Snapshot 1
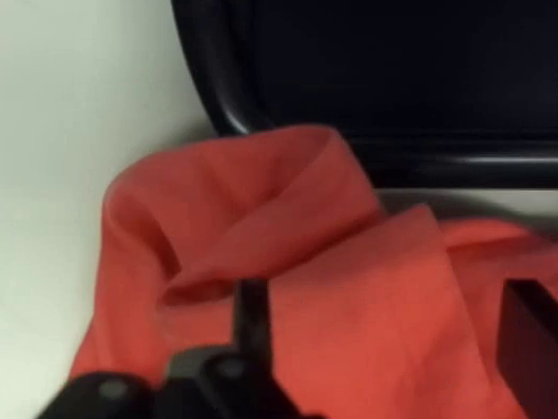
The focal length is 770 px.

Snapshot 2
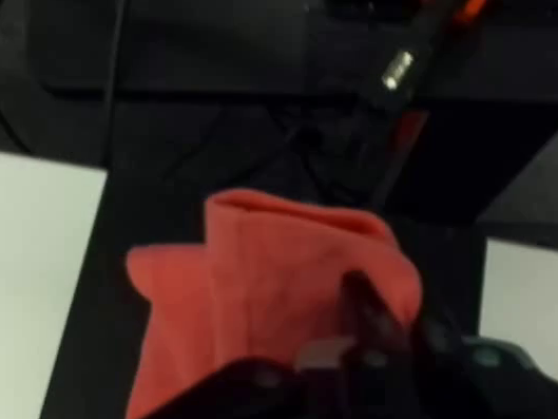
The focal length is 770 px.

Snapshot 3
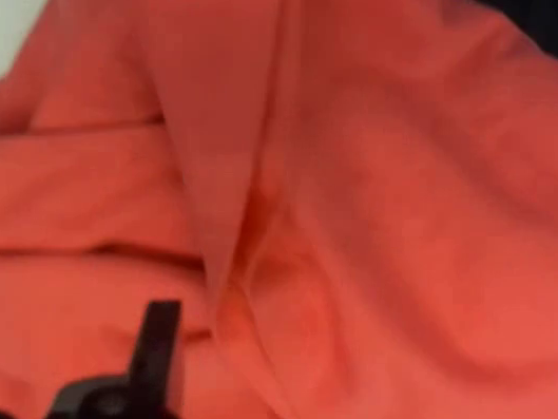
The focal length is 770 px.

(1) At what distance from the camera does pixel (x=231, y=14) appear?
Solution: 24.8 centimetres
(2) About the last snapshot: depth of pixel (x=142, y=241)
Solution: 28.6 centimetres
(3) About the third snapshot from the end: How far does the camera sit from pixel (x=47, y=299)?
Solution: 26.1 centimetres
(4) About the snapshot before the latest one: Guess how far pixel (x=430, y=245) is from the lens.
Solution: 30.7 centimetres
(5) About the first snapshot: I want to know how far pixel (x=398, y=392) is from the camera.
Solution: 20.8 centimetres
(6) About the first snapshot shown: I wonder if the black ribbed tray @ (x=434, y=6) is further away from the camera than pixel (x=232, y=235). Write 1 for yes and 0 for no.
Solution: 1
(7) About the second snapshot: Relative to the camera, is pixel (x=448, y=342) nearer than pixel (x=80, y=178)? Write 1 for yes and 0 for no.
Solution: 1
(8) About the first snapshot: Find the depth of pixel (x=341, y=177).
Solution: 21.2 centimetres
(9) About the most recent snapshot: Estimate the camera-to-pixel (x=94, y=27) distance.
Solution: 27.1 centimetres
